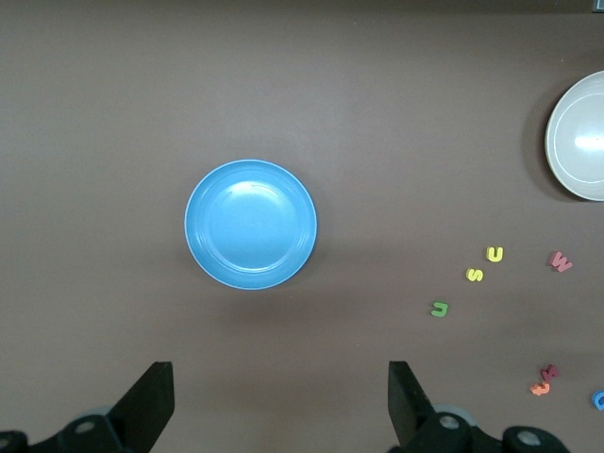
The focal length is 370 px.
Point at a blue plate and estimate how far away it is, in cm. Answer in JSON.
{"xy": [252, 226], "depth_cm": 56.9}
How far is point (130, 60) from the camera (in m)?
0.537
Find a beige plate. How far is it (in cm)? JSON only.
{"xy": [578, 137], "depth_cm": 57.4}
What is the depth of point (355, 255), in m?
0.589
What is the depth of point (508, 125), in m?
0.573
